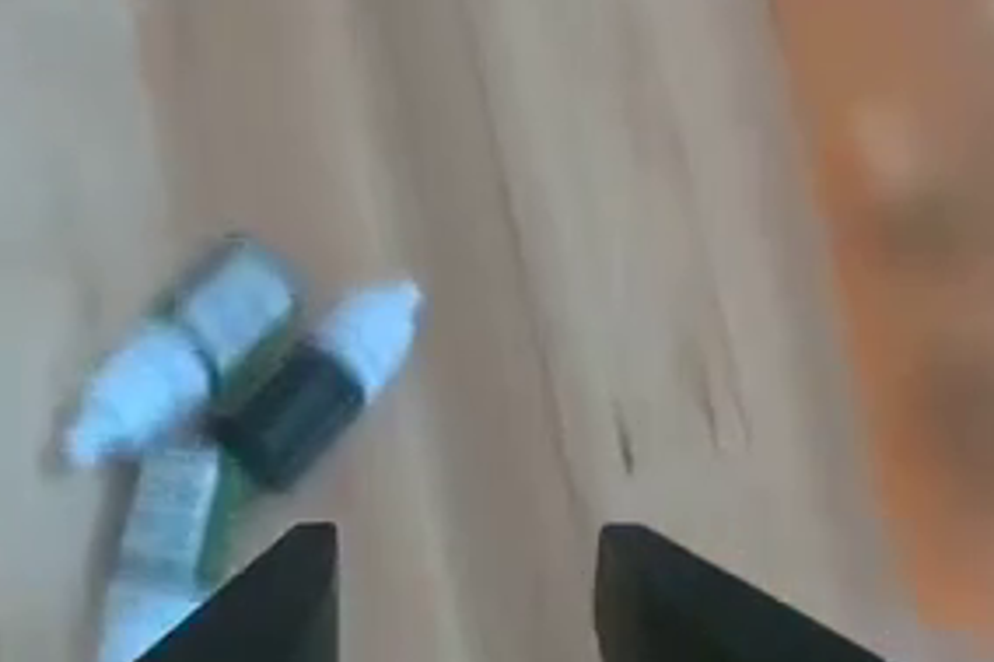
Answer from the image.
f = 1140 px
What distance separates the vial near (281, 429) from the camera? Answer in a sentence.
The range from the camera to the vial near (281, 429) is 198 millimeters.
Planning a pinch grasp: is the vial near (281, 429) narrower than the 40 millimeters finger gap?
Yes.
